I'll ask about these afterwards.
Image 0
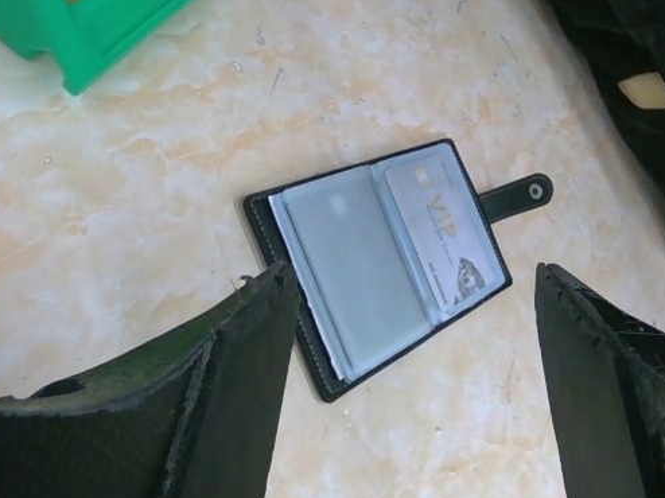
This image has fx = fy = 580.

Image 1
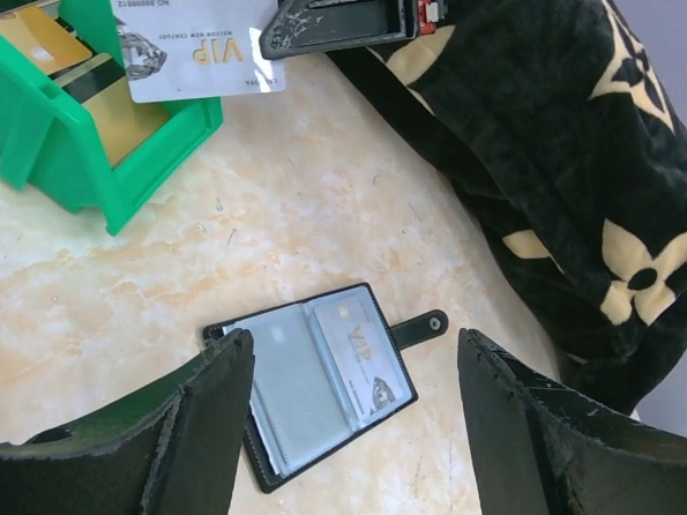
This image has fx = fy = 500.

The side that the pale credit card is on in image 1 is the left.
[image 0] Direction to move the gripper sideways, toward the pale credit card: right.
